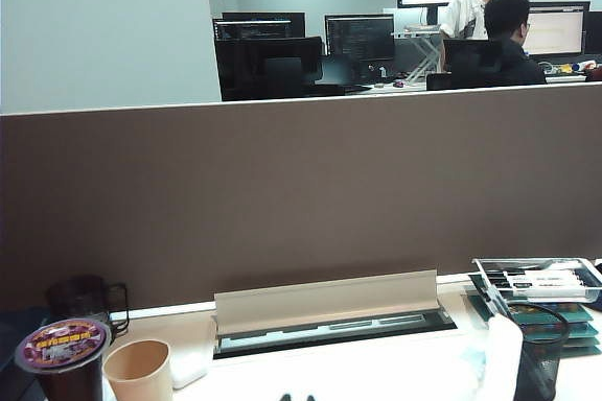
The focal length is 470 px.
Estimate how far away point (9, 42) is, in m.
1.642
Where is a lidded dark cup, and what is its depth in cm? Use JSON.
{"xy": [68, 372], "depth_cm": 51.2}
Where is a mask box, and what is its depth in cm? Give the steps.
Position in the image: (490, 390)
Opposite edges: (480, 387), (515, 395)
Span in the image = √((515 - 480)² + (395 - 387)²) = 36 px
Actual span ≈ 2.0 cm
Depth = focal length · actual span / span in the image = 470 · 2.0 / 36 = 26.1 cm
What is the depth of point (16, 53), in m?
1.661
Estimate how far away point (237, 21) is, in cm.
356.2
